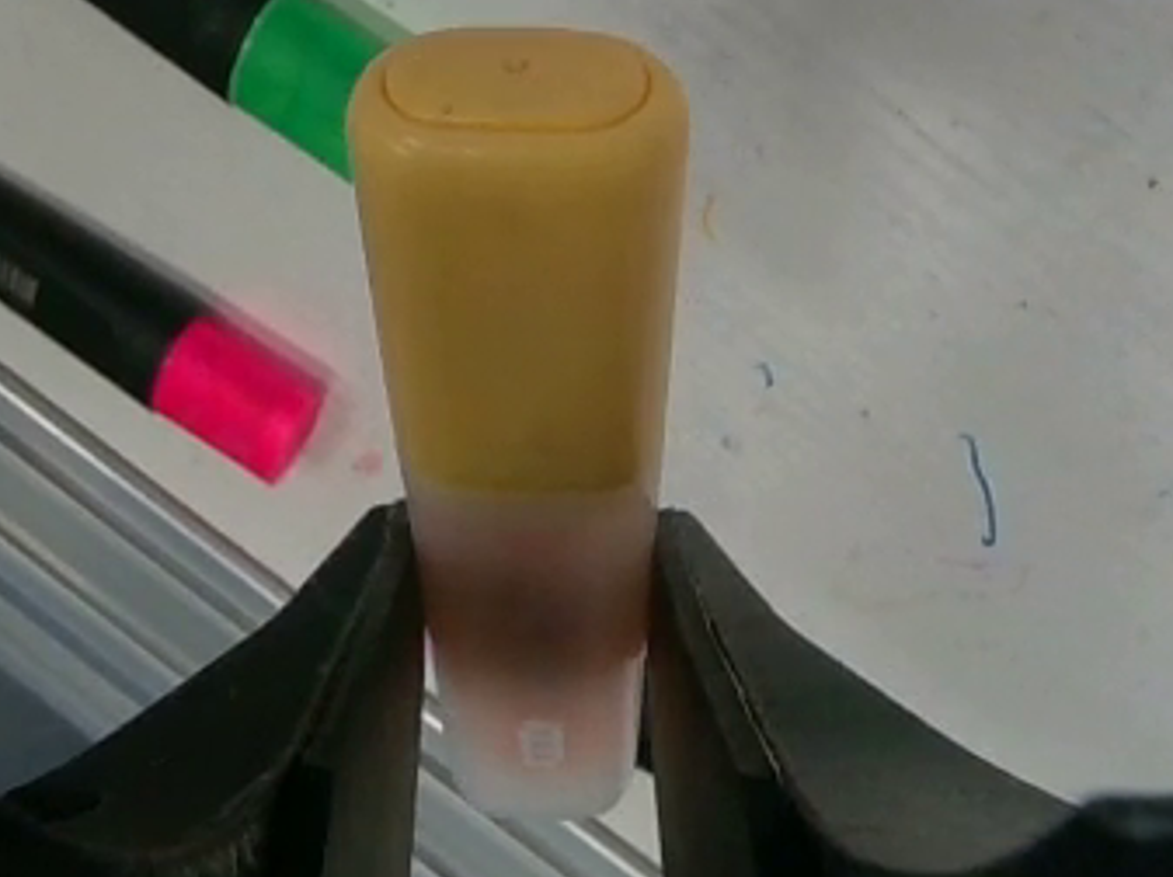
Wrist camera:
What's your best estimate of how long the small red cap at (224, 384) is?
3.5 cm
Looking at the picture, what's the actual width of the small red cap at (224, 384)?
2.5 cm
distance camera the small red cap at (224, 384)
29.3 cm
